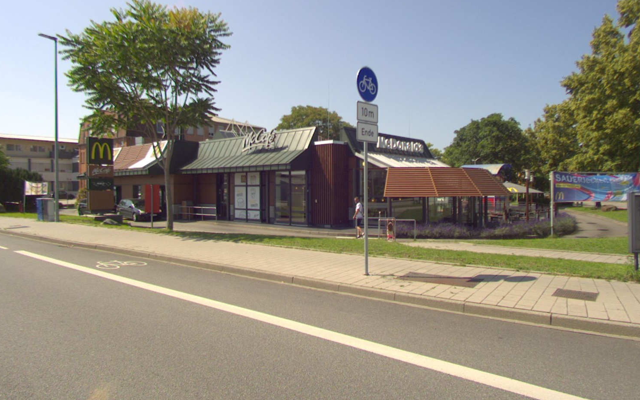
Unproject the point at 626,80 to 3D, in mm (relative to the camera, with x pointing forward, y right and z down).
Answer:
(18147, 12745, -4820)

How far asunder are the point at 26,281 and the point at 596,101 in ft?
74.0

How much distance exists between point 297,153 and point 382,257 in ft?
47.5

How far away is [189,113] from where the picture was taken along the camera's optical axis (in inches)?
660

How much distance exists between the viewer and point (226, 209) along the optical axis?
2861 cm

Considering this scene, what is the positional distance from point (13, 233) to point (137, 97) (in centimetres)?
788

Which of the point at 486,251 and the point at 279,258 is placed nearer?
the point at 279,258

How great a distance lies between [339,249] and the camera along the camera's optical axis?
1045cm

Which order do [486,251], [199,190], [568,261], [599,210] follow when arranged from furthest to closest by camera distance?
[599,210] > [199,190] > [486,251] > [568,261]

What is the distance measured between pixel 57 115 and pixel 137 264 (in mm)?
15804

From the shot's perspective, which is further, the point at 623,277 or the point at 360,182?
the point at 360,182

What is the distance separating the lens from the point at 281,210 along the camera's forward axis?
83.0 feet

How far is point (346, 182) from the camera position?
2343cm

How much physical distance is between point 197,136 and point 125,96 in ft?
185

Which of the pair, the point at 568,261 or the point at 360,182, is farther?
the point at 360,182

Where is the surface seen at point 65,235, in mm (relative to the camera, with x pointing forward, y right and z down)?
(15342, -9182, 1252)

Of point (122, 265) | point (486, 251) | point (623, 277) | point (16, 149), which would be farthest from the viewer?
point (16, 149)

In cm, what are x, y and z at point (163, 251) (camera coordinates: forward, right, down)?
(1117, -410, 129)

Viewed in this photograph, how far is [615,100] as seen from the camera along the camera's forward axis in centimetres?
1889

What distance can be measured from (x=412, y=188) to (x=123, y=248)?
44.3 feet

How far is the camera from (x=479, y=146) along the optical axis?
163ft

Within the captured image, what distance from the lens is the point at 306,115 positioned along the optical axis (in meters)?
65.2

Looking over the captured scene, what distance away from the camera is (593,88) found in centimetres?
2092
